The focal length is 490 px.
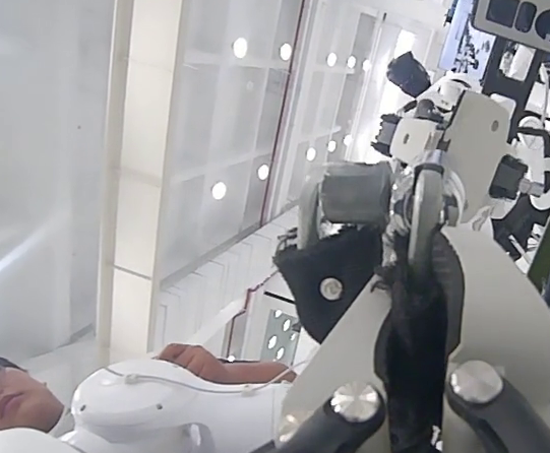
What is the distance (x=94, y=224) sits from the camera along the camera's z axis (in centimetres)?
518.3

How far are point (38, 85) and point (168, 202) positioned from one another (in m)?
1.560

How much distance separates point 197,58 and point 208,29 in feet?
1.060

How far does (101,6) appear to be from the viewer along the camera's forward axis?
181.52 inches

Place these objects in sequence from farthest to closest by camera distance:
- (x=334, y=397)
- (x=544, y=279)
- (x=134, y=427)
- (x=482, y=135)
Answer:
(x=544, y=279) > (x=134, y=427) > (x=482, y=135) > (x=334, y=397)

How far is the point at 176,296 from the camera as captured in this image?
5.739m

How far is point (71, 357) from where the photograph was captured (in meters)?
5.331

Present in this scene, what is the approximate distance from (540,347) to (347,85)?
6.652 meters

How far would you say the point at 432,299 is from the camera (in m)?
0.110

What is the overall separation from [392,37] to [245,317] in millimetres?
3918

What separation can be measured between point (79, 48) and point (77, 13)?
10.20 inches

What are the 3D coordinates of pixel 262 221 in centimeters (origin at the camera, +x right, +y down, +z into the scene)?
(-13.6, -5.4, 687.3)

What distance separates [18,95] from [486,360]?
185.01 inches

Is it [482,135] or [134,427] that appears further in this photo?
[134,427]

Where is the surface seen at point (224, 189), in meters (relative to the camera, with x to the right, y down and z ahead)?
(-0.560, -0.426, 6.197)

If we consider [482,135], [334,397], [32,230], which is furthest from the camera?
[32,230]

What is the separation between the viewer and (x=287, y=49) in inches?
254.45

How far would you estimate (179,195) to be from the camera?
18.345ft

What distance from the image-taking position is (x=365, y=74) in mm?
6329

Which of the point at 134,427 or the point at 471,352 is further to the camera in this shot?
the point at 134,427

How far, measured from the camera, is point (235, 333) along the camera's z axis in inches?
242.05

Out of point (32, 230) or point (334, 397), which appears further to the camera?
point (32, 230)

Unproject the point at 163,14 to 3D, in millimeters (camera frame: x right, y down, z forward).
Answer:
(-891, -1755, 4585)
